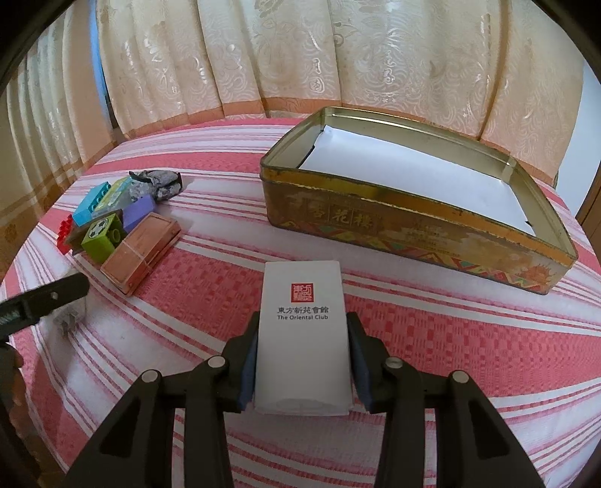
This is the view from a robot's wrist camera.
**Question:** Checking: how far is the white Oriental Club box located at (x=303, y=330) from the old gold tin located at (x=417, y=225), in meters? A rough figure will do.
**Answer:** 0.10

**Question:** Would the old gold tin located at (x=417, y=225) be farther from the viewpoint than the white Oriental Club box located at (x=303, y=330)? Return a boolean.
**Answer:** true

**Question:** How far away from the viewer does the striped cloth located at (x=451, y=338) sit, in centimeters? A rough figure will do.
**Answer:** 12

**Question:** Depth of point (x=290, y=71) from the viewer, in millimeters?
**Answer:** 317

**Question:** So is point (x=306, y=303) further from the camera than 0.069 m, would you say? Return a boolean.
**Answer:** true

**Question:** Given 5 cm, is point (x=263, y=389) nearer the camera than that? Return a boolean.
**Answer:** false

